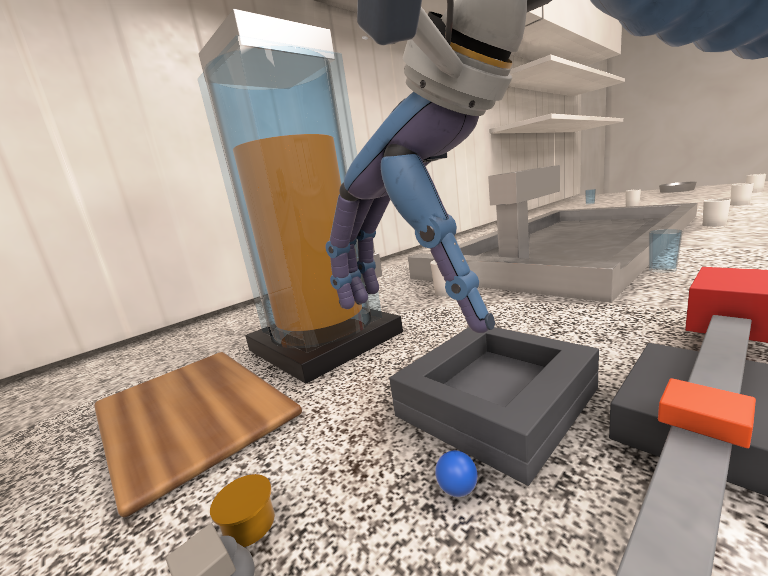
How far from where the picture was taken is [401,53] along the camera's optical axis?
5.078ft

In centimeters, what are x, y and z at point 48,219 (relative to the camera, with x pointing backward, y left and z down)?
(-84.4, 81.0, -16.5)

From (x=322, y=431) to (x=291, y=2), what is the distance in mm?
1382

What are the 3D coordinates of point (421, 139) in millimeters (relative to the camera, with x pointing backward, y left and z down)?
(-216, -23, -92)

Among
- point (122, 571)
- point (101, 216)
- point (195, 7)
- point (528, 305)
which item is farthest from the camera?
point (195, 7)

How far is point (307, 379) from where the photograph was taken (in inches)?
25.13

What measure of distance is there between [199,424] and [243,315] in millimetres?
607

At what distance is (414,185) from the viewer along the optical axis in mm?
221

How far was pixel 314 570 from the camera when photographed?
31.6cm

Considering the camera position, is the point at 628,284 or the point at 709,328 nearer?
the point at 709,328

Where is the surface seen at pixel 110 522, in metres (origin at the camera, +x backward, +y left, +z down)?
(-0.400, 0.313, 0.268)

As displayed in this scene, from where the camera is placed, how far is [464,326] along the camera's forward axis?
30.76 inches

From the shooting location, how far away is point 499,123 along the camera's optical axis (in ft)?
7.029

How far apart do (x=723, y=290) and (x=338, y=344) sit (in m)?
0.617

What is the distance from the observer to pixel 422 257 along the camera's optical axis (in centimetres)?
117.3

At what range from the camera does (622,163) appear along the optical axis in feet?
12.533

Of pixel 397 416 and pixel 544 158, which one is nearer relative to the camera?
pixel 397 416

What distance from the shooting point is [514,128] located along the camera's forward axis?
6.604 ft

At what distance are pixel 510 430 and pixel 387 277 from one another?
970 mm

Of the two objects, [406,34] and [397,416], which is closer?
[406,34]

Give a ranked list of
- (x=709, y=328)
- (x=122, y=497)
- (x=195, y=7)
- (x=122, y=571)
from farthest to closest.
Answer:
(x=195, y=7)
(x=709, y=328)
(x=122, y=497)
(x=122, y=571)

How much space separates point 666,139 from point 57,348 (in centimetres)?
478.7

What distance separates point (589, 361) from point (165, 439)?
0.602 metres
